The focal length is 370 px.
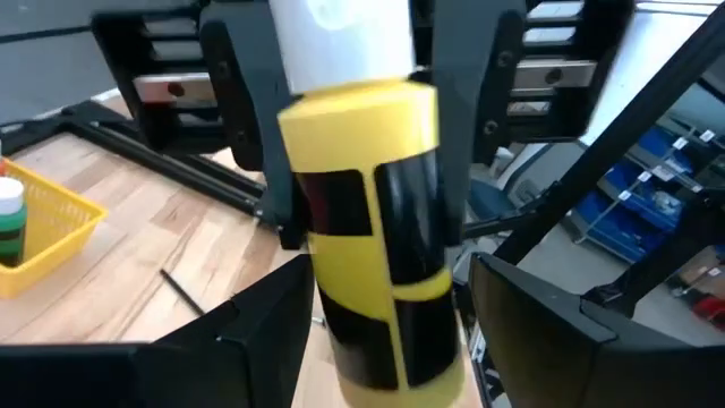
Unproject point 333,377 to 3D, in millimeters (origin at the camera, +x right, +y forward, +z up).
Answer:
(-39, 454, -212)

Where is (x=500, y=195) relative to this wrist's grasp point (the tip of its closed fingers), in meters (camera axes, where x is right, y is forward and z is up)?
(0.936, 2.452, 0.103)

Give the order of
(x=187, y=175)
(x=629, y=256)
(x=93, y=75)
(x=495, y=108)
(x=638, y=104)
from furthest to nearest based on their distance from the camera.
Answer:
(x=629, y=256) → (x=93, y=75) → (x=187, y=175) → (x=638, y=104) → (x=495, y=108)

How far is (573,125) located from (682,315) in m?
5.521

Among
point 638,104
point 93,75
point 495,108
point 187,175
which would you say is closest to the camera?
point 495,108

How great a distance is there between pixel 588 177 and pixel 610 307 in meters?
0.281

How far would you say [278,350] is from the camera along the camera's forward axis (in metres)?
0.072

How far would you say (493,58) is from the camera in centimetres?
12.0

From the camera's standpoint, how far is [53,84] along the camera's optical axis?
199.9cm

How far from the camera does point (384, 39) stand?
0.243 ft

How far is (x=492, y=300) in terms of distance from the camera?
0.300 feet

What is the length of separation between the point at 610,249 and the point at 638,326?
542.6cm

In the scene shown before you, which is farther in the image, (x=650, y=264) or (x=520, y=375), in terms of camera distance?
(x=650, y=264)

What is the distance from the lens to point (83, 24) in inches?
104.89

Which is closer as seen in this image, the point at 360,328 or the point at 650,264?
the point at 360,328

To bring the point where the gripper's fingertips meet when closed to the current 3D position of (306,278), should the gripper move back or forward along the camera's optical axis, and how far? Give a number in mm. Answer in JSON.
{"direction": "back", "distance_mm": 18}

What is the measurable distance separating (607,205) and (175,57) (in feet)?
15.710

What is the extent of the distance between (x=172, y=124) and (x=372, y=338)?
0.420ft

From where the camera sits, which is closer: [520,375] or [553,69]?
[520,375]

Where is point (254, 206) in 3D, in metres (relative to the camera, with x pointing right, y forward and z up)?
(-0.183, 0.609, 0.001)

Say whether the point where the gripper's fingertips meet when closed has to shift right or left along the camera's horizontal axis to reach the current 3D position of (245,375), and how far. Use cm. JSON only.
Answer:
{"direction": "left", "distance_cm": 2.9}

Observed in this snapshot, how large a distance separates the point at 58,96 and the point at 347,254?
254.9cm

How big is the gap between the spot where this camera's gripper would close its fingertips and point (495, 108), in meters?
0.069

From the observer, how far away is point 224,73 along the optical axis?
121 mm

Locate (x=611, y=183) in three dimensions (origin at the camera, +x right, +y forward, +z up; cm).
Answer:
(277.2, 409.0, 27.6)

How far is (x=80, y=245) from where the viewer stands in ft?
1.329

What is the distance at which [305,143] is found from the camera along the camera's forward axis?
0.075 meters
